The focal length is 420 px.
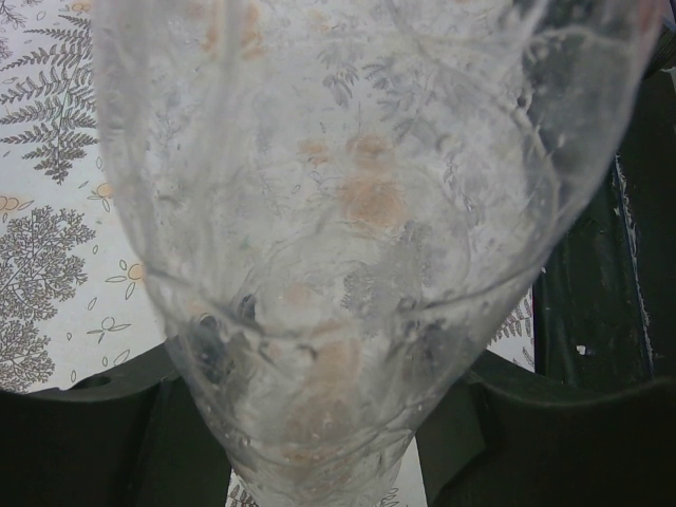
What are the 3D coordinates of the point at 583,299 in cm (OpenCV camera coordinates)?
(15.9, 2.6, 25.7)

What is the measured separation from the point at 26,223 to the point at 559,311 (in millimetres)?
321

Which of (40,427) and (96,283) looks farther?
(96,283)

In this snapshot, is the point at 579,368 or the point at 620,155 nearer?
the point at 579,368

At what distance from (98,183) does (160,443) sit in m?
0.225

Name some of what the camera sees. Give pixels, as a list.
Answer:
- plain clear plastic bottle (338,232)

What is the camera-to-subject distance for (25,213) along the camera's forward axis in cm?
24.0

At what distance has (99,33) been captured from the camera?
0.310m

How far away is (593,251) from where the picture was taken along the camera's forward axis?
27.3 cm

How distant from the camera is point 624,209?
0.287m

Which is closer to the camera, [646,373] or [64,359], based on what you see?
[64,359]

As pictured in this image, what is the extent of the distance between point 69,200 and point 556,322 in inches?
11.93

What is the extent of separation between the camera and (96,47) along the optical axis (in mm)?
304

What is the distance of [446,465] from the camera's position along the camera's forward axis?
9.4cm

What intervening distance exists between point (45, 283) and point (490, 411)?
0.784 feet

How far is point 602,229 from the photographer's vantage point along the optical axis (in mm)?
281

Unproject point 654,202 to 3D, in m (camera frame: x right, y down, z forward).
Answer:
(0.232, -0.039, 0.292)

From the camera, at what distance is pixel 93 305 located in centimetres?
22.1
